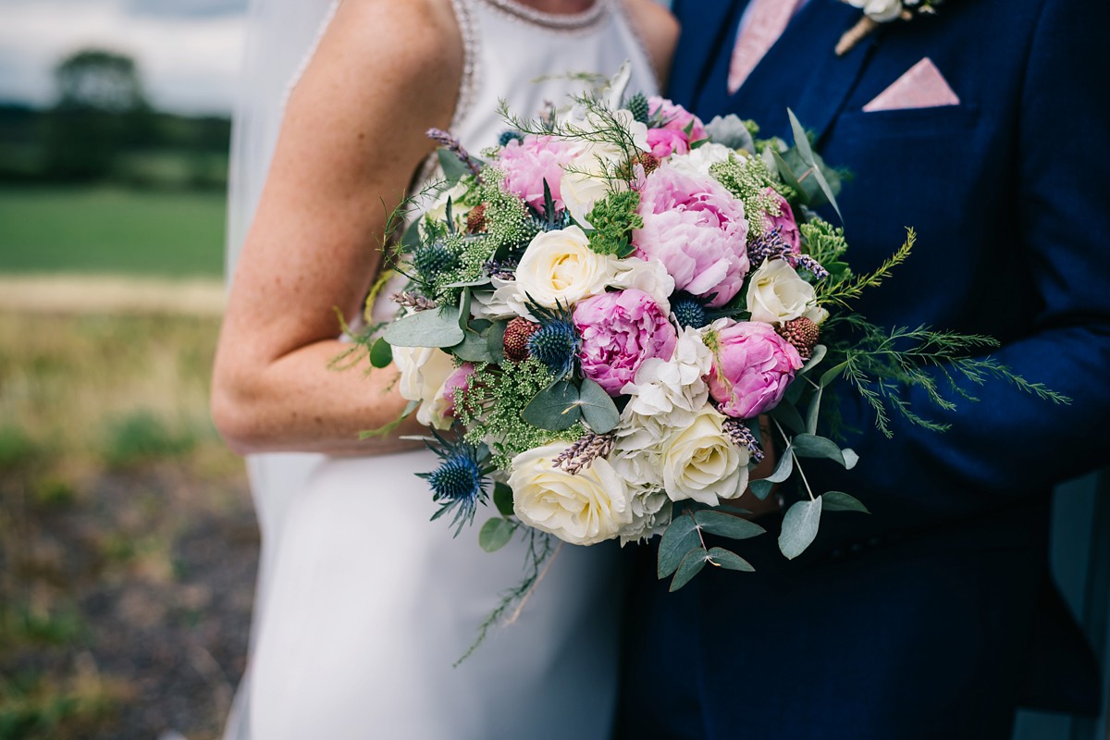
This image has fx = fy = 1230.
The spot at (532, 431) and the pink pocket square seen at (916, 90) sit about 428 mm from each other.
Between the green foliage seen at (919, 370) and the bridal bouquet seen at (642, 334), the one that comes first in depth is the bridal bouquet.
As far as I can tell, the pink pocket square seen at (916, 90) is 956 mm from the camera.
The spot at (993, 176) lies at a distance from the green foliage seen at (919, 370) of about 175 mm.
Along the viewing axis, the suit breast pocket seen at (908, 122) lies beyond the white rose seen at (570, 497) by 185 mm.
